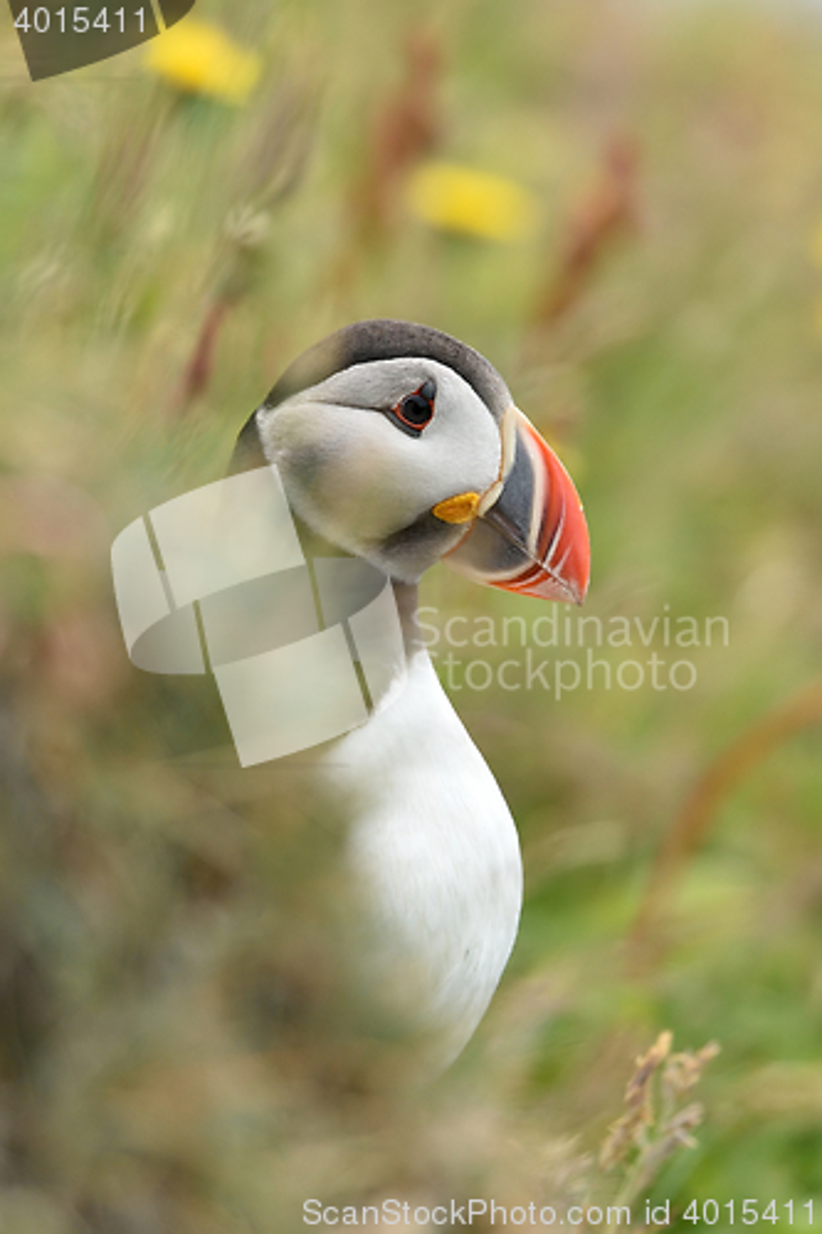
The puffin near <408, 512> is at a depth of 40.4 centimeters.
